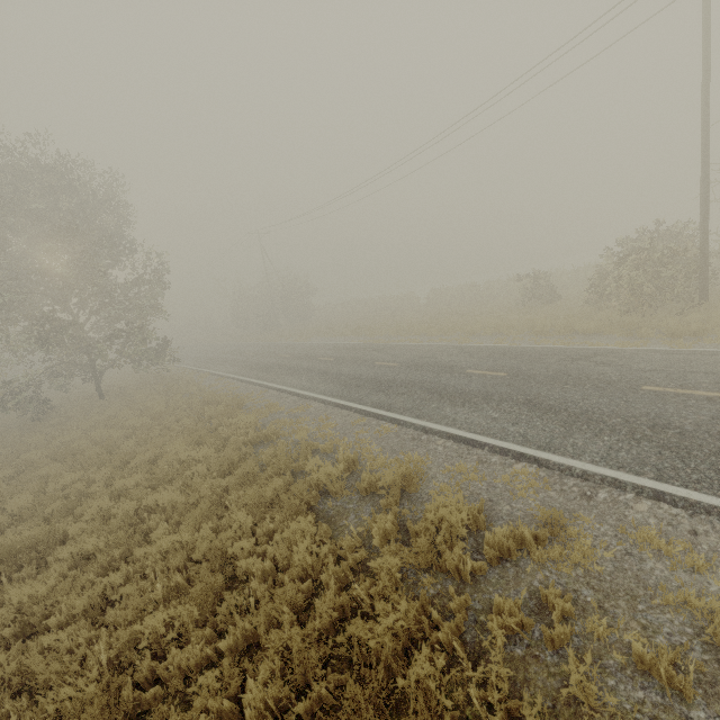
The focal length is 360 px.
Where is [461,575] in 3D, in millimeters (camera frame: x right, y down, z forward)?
(1382, 2924, 4887)

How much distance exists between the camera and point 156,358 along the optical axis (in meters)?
23.5

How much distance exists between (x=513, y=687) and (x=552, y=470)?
12.5 feet

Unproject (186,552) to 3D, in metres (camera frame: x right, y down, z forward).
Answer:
(-3.18, 3.53, 6.59)

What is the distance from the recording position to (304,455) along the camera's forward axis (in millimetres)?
9172

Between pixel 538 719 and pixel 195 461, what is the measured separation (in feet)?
31.7

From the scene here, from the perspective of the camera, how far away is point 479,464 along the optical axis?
292 inches

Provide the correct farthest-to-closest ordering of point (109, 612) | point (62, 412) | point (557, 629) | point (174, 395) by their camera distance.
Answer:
point (62, 412)
point (174, 395)
point (109, 612)
point (557, 629)

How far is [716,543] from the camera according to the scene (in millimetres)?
4574

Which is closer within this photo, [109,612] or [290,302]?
[109,612]

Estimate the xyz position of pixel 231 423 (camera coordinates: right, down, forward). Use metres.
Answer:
(-4.52, 2.23, 12.64)

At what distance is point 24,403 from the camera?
19.8 m

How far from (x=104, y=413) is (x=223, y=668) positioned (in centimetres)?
1763

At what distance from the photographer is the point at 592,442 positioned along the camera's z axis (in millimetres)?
6926

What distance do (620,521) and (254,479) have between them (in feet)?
24.1

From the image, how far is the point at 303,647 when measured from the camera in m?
4.13

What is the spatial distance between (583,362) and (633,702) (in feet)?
30.5

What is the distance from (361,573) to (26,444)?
17377mm

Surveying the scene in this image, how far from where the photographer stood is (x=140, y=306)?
21062mm

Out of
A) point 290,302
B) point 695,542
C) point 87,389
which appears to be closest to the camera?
point 695,542

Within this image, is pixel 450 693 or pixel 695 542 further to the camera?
pixel 695 542

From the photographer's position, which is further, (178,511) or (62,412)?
(62,412)

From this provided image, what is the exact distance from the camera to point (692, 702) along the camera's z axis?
3.18m
